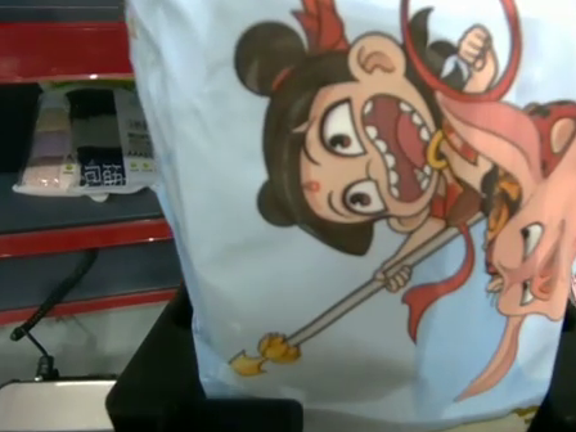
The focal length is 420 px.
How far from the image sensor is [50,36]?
0.946 feet

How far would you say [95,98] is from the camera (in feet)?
2.16

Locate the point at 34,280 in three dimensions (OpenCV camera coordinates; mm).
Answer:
(-572, 148, 1000)

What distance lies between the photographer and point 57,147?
657mm

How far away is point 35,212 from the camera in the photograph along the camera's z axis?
2.157ft

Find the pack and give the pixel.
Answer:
[377,180]

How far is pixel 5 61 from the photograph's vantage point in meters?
0.30

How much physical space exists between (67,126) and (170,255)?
441mm

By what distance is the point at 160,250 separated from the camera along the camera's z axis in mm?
1038

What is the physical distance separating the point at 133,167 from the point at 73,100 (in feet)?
0.43

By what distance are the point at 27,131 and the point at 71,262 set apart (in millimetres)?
413

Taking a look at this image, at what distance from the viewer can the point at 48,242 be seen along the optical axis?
66.7 cm

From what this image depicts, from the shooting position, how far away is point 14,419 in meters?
0.80

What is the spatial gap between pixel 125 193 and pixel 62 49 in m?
0.37

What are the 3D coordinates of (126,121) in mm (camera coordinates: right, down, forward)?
(-244, -144, 663)
